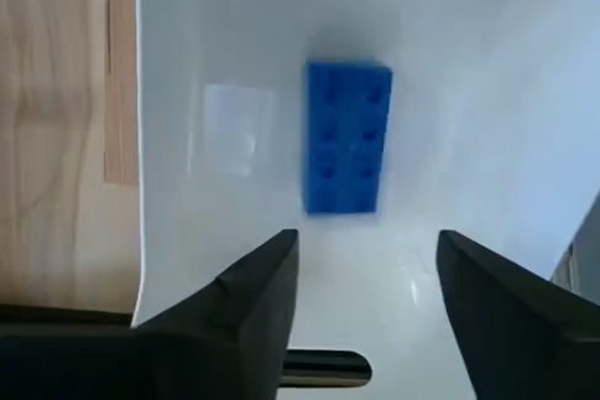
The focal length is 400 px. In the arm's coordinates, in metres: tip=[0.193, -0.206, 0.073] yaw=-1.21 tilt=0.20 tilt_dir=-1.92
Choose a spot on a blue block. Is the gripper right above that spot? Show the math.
Blue block: at (347, 138)
Going straight down, the gripper lands at: (337, 150)
Error right in the image ≈ 0.004 m
Error up in the image ≈ 0.006 m
Image right, in the arm's axes = (cos(yaw), sin(yaw)) = (cos(-1.21), sin(-1.21)) = (0.353, -0.936)
Image up, in the arm's axes = (-sin(yaw), cos(yaw)) = (0.936, 0.353)
Move = error right × image right + error up × image up = 0.004 × (0.353, -0.936) + 0.006 × (0.936, 0.353) = (0.007, -0.002) m
Target = tip + move = (0.193, -0.206) + (0.007, -0.002) = (0.200, -0.208) m
Distance to move = √(0.007² + (-0.002)²) = 0.007 m
Lined up (within 0.02 m)? 0.007 < 0.02, so yes
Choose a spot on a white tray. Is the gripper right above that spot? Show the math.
White tray: at (533, 103)
Going straight down, the gripper lands at: (337, 150)
Error right in the image ≈ 0.094 m
Error up in the image ≈ 0.014 m
Image right, in the arm's axes = (cos(yaw), sin(yaw)) = (cos(-1.21), sin(-1.21)) = (0.353, -0.936)
Image up, in the arm's axes = (-sin(yaw), cos(yaw)) = (0.936, 0.353)
Move = error right × image right + error up × image up = 0.094 × (0.353, -0.936) + 0.014 × (0.936, 0.353) = (0.046, -0.083) m
Target = tip + move = (0.193, -0.206) + (0.046, -0.083) = (0.239, -0.289) m
Distance to move = √(0.046² + (-0.083)²) = 0.095 m
Lined up (within 0.02 m)? 0.095 ≥ 0.02, so no
